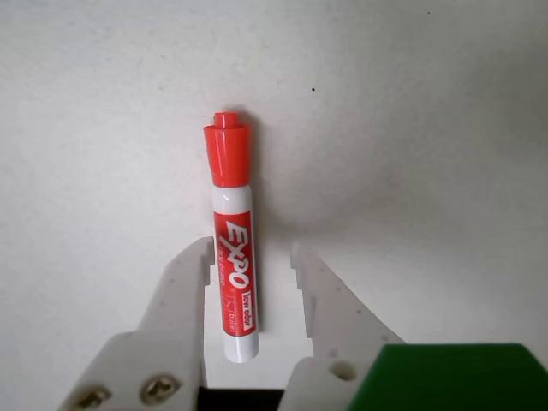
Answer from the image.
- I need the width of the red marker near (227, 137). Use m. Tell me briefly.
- Approximately 0.017m.
